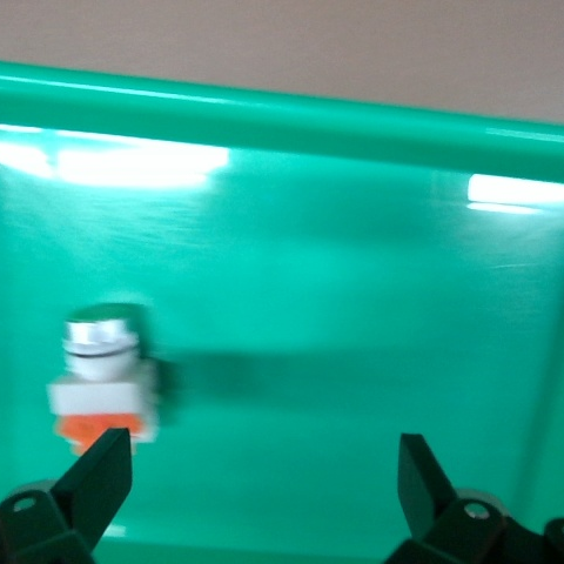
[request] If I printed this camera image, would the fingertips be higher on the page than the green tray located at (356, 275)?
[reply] Nope.
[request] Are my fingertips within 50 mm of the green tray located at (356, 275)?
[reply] Nope.
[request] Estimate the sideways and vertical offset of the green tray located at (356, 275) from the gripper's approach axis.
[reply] Right: 40 mm; up: 63 mm.
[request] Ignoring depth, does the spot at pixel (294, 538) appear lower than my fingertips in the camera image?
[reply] Yep.
